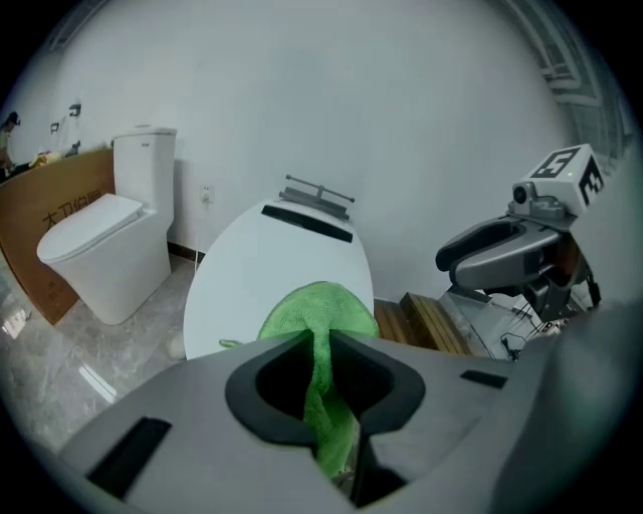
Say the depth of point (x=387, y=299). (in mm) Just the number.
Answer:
987
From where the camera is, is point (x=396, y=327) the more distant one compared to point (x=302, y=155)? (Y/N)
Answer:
Y
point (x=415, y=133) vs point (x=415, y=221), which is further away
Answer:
point (x=415, y=221)
